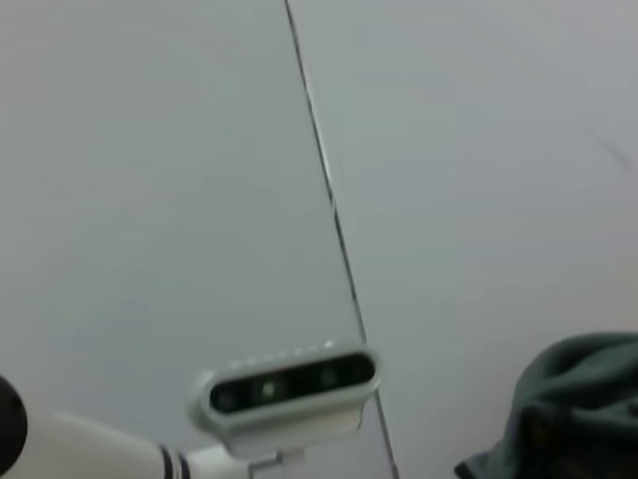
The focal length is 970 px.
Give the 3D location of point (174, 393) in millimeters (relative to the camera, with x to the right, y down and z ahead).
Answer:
(-118, 126, 787)

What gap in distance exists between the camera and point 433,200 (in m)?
0.830

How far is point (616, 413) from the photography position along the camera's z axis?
1.978ft

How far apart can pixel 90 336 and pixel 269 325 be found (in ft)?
0.483

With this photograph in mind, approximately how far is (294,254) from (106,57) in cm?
23.1

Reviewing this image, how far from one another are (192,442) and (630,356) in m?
0.342

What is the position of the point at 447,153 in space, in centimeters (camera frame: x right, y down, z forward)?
(10.9, -7.3, 83.6)

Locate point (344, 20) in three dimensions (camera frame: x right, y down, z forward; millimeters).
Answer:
(22, -189, 850)

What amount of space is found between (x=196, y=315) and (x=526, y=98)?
33.3 cm

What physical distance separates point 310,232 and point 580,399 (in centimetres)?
28.2

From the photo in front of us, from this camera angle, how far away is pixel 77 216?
31.59 inches

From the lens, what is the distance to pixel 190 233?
810 millimetres

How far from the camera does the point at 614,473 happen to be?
539mm

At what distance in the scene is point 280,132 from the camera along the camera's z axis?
32.83 inches

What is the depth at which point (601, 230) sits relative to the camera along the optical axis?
32.43 inches

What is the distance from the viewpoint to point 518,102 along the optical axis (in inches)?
33.13

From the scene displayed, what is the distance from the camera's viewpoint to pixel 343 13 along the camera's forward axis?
0.850 metres

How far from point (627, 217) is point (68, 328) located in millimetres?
470
